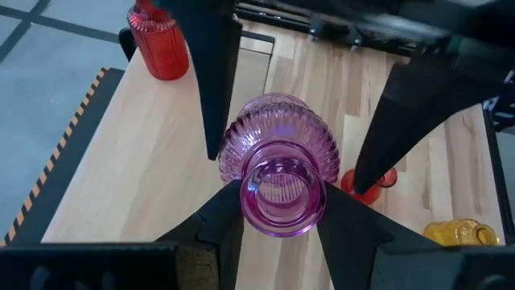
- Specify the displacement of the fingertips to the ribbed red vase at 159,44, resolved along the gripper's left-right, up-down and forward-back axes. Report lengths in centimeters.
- left by 13.2cm; up by 6.5cm; forward by 24.3cm
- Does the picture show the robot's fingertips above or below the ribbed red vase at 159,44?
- below
